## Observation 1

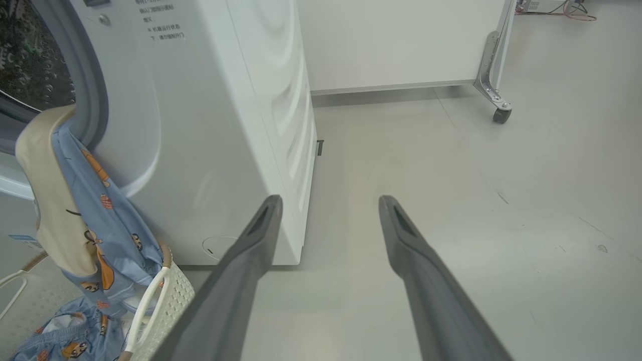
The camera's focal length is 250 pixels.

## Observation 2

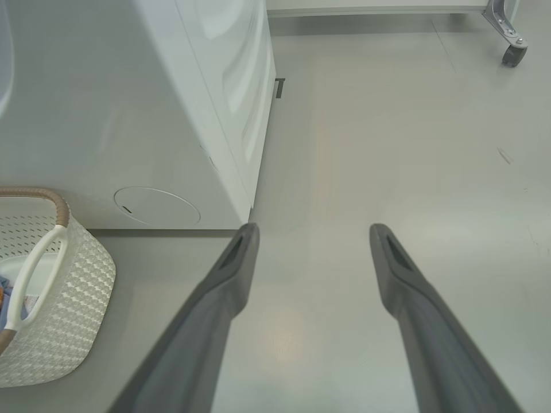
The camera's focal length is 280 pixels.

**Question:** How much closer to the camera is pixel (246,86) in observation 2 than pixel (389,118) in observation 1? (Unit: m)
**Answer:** 0.442

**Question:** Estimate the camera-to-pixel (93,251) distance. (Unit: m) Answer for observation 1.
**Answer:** 0.345

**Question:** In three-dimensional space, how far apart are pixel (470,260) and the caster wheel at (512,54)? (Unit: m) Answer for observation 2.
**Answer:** 0.607

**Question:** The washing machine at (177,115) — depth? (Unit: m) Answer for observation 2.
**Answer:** 0.257

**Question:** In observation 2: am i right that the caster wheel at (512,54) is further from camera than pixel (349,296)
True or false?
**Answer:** true

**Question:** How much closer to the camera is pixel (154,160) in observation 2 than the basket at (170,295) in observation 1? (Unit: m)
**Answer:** 0.055

